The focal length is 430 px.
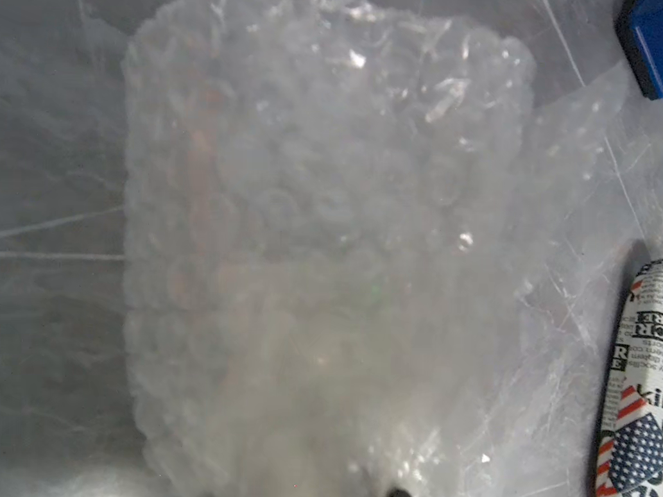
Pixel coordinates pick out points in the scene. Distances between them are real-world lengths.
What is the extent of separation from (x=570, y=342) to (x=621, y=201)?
0.094m

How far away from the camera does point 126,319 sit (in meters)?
0.115

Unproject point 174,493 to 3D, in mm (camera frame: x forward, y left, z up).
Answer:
(121, 46, -68)

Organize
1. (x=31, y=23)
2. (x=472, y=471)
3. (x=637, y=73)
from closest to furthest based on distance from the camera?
(x=31, y=23), (x=472, y=471), (x=637, y=73)

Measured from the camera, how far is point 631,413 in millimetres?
246

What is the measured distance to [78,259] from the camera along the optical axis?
108mm

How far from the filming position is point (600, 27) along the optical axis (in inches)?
10.02

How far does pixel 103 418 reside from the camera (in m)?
0.111

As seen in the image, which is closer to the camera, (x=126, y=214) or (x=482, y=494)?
(x=126, y=214)

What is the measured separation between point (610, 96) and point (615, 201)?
0.188ft

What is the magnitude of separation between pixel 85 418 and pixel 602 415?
10.99 inches

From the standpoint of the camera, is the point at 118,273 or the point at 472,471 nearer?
the point at 118,273

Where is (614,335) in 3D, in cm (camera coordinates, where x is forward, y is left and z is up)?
(27.0, -17.2, -5.1)

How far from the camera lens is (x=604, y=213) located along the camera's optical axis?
0.855 ft

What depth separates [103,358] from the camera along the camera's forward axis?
0.365 ft

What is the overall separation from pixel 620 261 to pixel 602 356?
56mm

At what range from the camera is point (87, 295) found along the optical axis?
10.9 cm

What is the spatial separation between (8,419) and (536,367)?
22.2cm

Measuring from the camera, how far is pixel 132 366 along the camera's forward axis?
0.381 ft

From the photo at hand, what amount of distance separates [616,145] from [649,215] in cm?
6.1

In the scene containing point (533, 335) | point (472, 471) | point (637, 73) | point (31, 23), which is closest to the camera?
point (31, 23)

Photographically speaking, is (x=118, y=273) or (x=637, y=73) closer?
(x=118, y=273)

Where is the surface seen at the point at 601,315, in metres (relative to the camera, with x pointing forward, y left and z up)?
(0.260, -0.157, -0.038)
